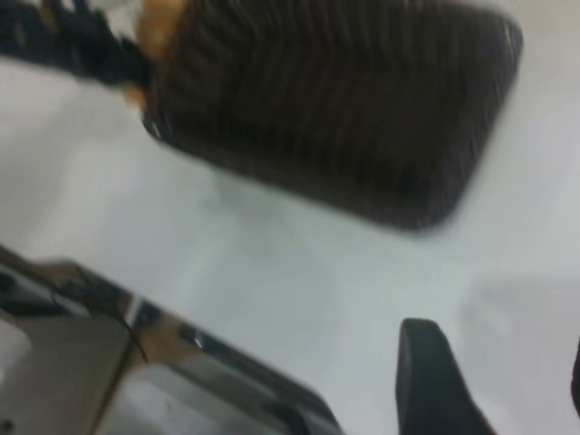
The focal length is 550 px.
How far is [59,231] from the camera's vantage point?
2.121 feet

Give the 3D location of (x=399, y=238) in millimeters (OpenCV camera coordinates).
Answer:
(109, 16, 526)

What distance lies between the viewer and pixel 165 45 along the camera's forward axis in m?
0.596

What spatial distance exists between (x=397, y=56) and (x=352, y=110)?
6.5 centimetres

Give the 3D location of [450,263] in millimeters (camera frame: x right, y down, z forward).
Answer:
(153, 38, 509)

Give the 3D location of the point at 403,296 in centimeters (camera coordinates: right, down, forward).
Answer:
(11.1, 7.0, 51.8)

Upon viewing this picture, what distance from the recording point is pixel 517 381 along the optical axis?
0.480 metres

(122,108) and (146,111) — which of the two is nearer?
(146,111)

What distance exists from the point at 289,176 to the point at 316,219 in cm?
9.2

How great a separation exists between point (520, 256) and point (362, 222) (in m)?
0.144

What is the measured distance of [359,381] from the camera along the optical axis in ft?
1.709

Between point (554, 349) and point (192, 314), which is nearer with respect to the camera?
point (554, 349)

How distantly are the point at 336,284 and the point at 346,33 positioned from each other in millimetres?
245

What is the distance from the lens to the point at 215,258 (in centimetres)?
58.2

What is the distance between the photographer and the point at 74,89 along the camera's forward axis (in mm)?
668

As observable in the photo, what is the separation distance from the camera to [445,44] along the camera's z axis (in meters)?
0.487

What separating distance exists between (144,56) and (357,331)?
361mm

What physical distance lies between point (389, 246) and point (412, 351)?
426 mm

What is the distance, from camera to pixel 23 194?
26.39 inches

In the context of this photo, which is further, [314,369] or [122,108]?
[122,108]

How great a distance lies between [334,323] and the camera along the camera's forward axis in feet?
1.754
